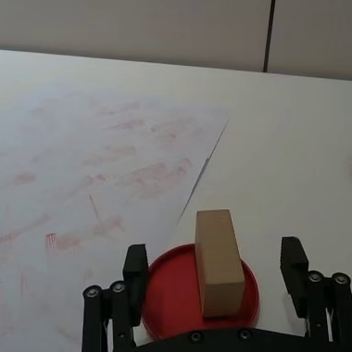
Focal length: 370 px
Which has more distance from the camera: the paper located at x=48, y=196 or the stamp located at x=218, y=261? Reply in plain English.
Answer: It's the paper.
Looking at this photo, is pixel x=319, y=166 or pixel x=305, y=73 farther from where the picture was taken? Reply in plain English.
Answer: Pixel x=305, y=73 is further away.
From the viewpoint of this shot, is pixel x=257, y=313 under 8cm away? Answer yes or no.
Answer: No.
